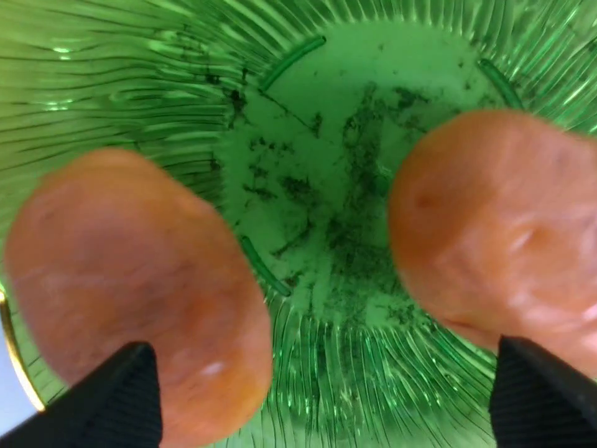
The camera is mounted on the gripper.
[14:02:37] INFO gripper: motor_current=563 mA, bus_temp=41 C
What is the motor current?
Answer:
563 mA
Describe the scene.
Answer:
Two wrinkled, orange, rounded objects sit on a translucent green dish with fine radiating ridges. The dish's smooth center has dark smudges and specks. Two dark gripper tips show at the bottom edge.
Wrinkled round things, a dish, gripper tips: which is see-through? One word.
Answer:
Dish
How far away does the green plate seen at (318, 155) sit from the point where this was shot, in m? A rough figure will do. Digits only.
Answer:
0.20
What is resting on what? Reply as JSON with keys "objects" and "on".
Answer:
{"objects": "two wrinkled orange objects", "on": "green ridged glass-like dish"}
